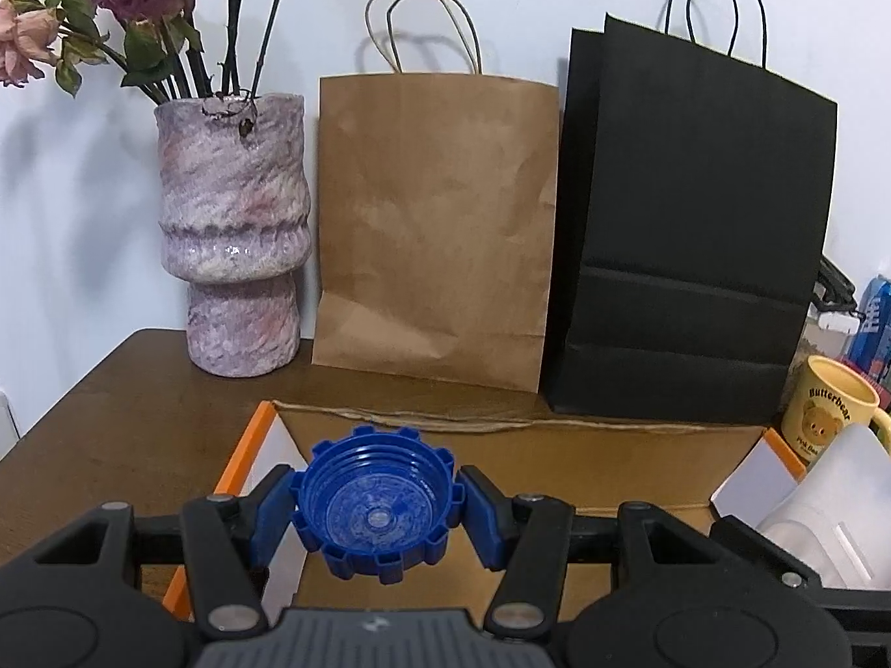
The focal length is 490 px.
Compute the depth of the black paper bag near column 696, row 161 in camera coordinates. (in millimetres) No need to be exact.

about 290 mm

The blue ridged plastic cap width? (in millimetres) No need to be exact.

about 47 mm

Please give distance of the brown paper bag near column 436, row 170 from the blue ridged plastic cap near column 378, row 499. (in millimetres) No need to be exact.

about 300 mm

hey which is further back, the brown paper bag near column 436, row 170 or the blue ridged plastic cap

the brown paper bag

